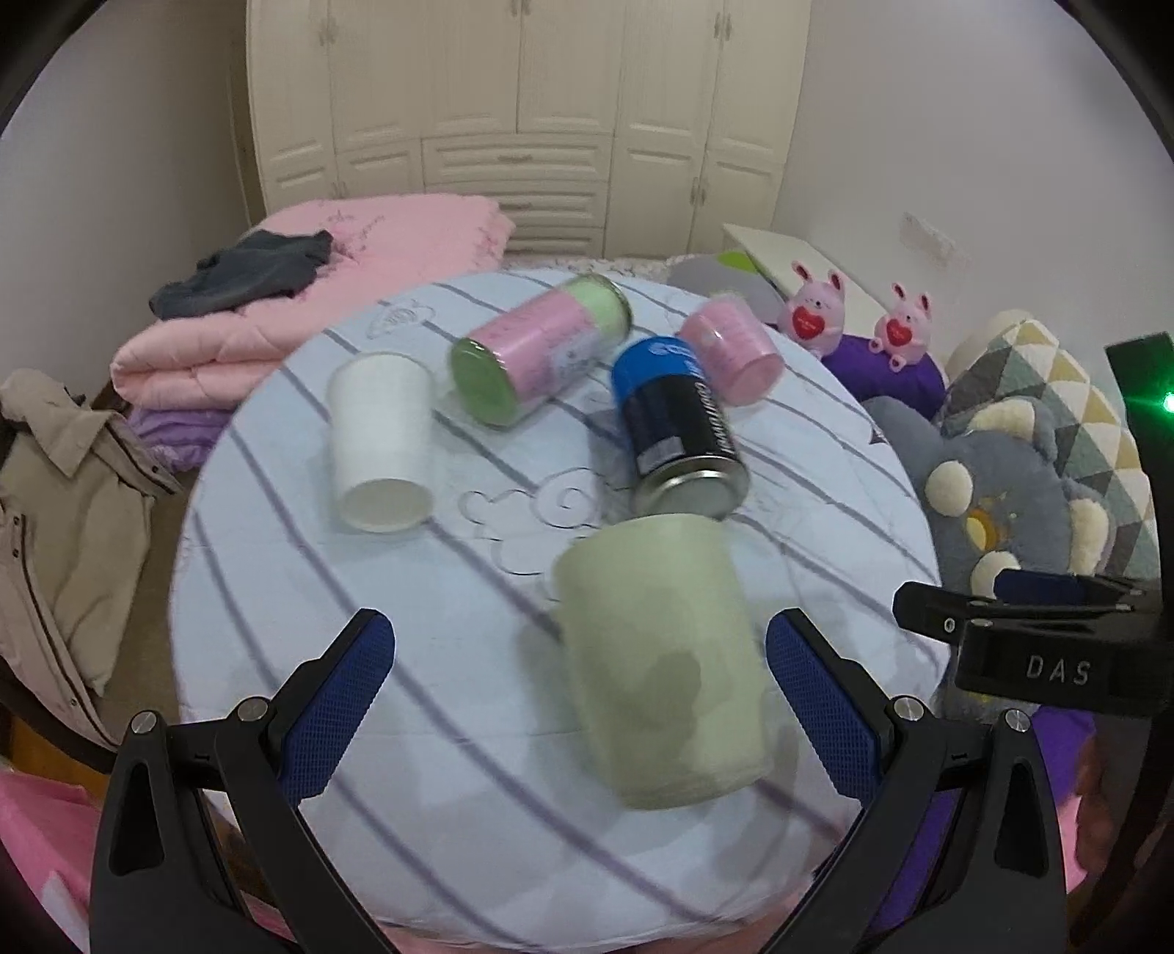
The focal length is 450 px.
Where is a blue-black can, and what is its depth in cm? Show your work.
Position in the image: (678, 425)
Endpoints: (628, 438), (725, 420)
Size in the image = √((725 - 628)² + (438 - 420)²) = 99 px
Actual size ≈ 5.3 cm
Depth = focal length × actual size / size in the image = 450 × 5.3 / 99 = 24.1 cm
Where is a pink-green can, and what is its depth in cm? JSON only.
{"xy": [539, 357], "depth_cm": 27.2}
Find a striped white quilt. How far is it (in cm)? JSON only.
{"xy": [439, 660], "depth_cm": 19.3}
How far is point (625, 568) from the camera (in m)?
0.158
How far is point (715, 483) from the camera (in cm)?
21.8
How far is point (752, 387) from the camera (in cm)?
31.8
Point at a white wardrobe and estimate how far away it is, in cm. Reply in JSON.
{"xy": [513, 110], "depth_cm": 133.3}
